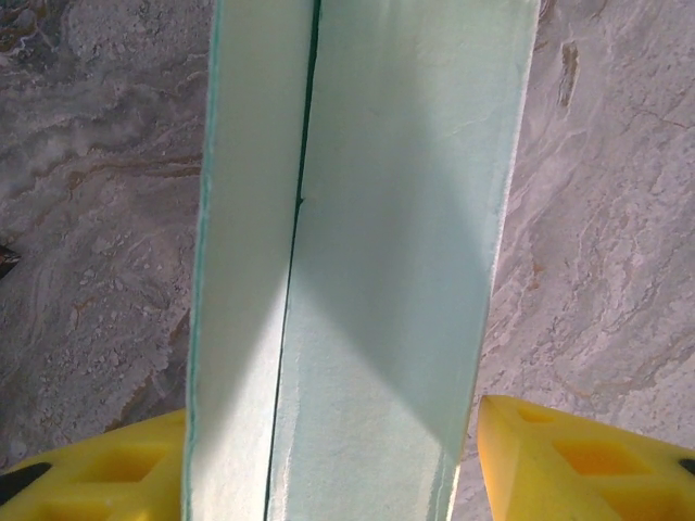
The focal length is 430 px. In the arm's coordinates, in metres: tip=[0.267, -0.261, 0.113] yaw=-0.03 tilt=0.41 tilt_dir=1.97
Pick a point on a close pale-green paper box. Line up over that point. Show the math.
Close pale-green paper box: pixel (365, 116)
Where the gripper would land: (358, 421)
Error right in the picture ~ 0.004 m
Error up in the picture ~ 0.062 m
Picture right, in the arm's axes = (cos(yaw), sin(yaw)) = (cos(-0.03), sin(-0.03)) = (1.000, -0.030)
Picture up, in the arm's axes = (-sin(yaw), cos(yaw)) = (0.030, 1.000)
Move = error right * picture right + error up * picture up = 0.004 * (1.000, -0.030) + 0.062 * (0.030, 1.000) = (0.006, 0.062) m
New position = tip + move = (0.267, -0.261) + (0.006, 0.062) = (0.273, -0.199) m
Length of the move = sqrt(0.006**2 + 0.062**2) = 0.062 m
Lined up already (within 0.02 m)? 0.062 >= 0.02, so no
